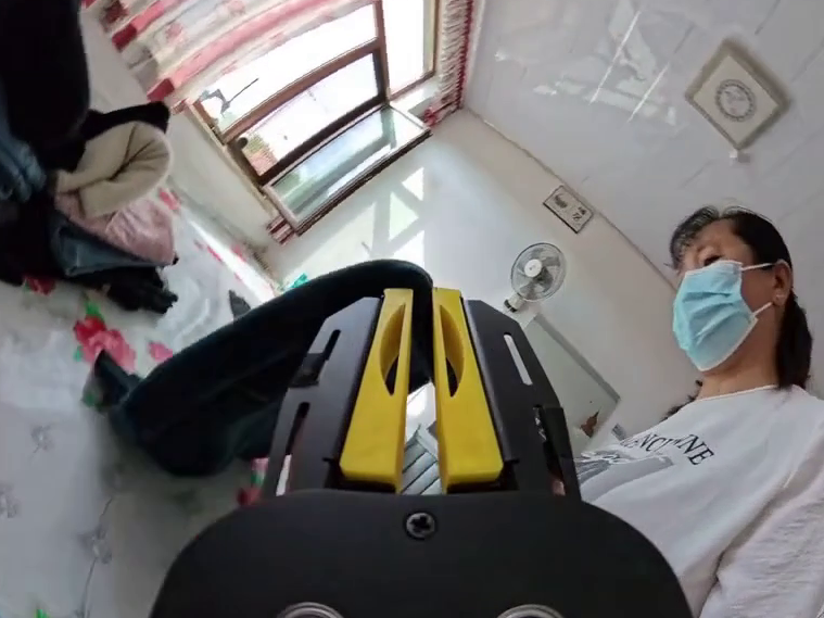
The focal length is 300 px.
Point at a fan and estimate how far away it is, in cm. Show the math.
Pixel: (539, 269)
Edge pixels: (532, 300), (544, 242)
Span in pixels = √((544 - 532)² + (300 - 242)²) = 59 px
Physical span ≈ 45.8 cm
Distance from the camera = focal length × physical span / span in pixels = 300 × 45.8 / 59 = 232.9 cm
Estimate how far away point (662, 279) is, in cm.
243.3
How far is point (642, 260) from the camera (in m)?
2.471
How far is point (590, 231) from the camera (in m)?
2.520
